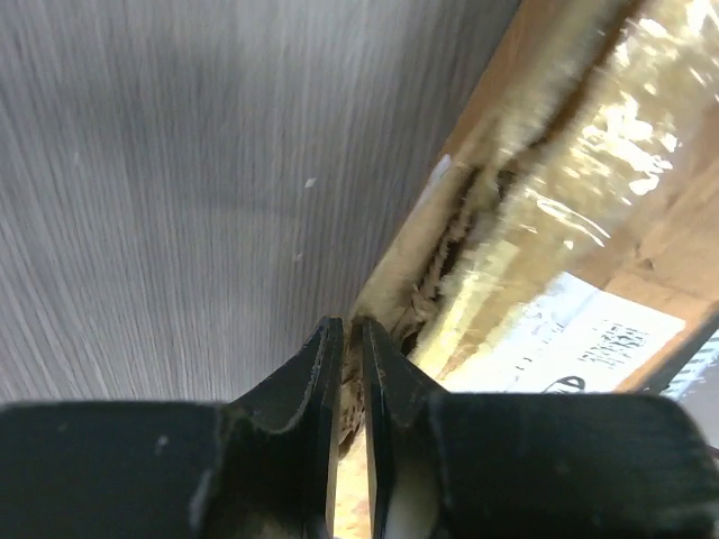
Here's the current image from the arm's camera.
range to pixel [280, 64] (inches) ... 5.5
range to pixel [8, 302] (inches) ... 6.7
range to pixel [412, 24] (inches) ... 5.5
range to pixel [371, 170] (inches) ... 6.7
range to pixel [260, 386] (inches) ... 3.4
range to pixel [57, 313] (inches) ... 7.0
